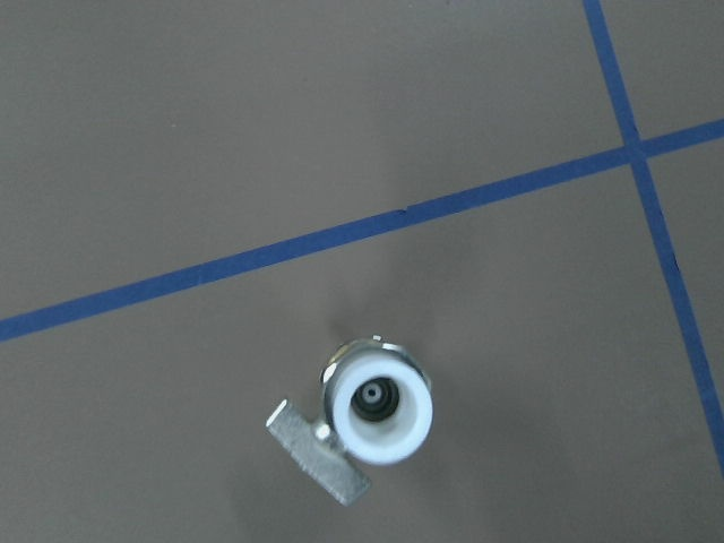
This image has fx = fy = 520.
camera depth of the spot at (229, 54) - 258 millimetres
the spot at (587, 376) camera range - 272 millimetres
the spot at (226, 125) z-depth - 257 millimetres
the spot at (28, 83) / the spot at (300, 364) distance - 186 millimetres
the spot at (28, 83) camera distance - 248 millimetres
3D dist the spot at (229, 54) to the spot at (226, 125) - 35 millimetres
